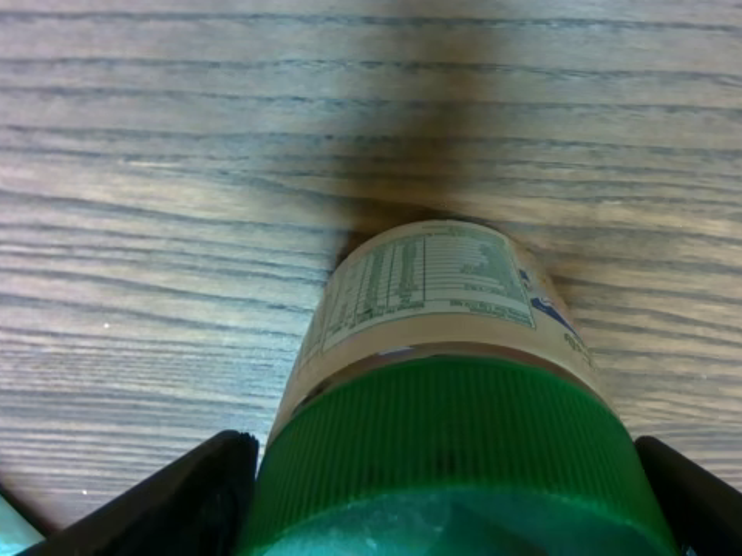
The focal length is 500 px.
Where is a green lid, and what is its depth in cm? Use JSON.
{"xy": [455, 456], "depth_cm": 6.6}
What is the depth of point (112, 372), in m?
0.15
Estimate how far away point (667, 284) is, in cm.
14.0
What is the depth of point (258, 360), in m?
0.15
